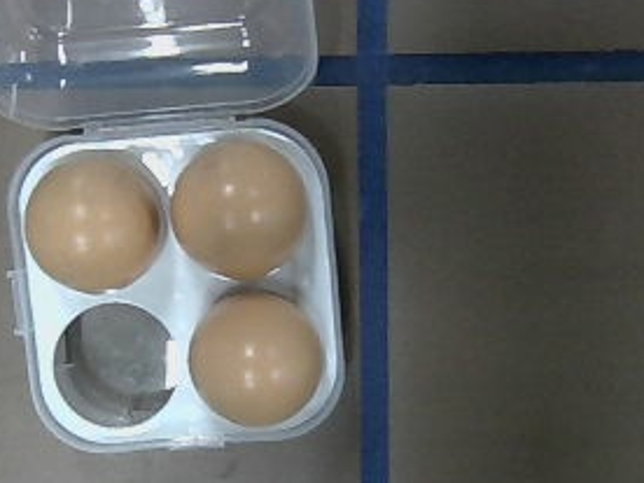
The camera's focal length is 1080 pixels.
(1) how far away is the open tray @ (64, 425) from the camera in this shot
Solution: 13.5 in
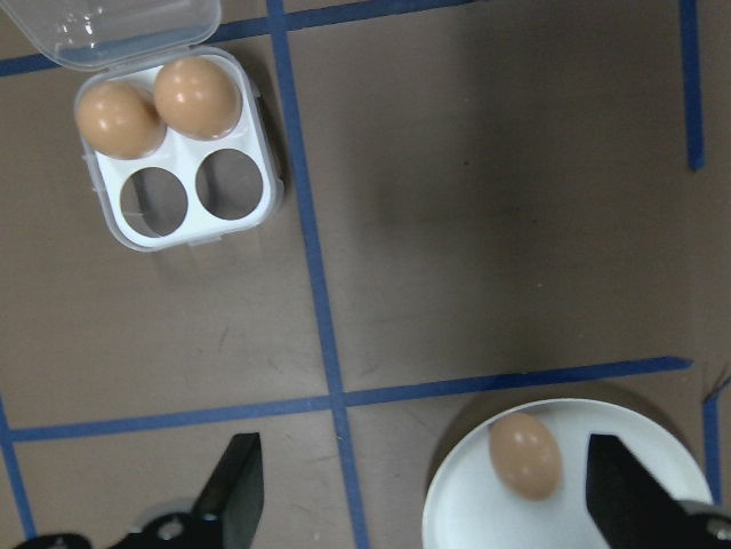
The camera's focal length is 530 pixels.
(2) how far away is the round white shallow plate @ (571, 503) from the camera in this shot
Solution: 13.6 in
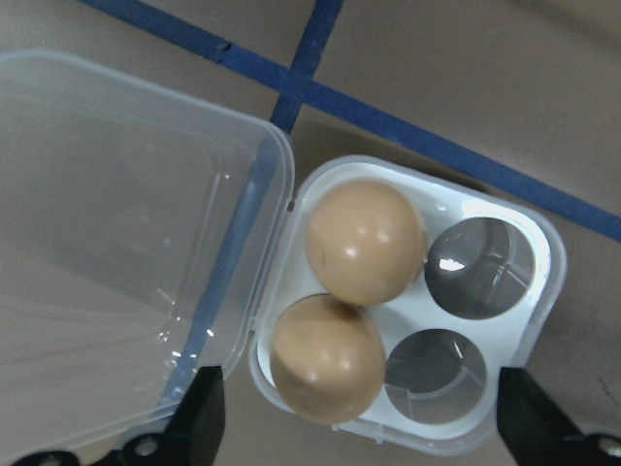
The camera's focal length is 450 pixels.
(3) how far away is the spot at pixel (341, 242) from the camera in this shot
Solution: 5.4 in
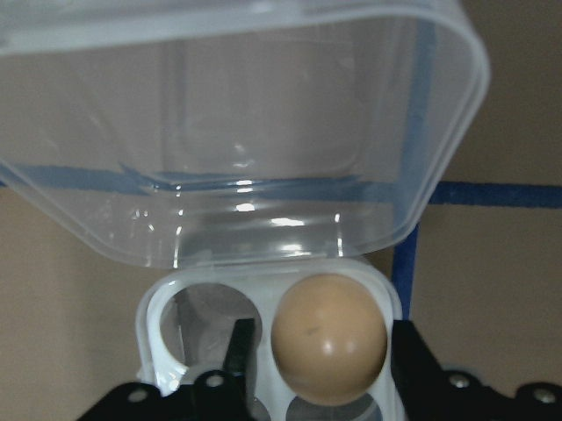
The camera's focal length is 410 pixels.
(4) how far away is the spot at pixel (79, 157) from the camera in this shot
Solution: 7.1 in
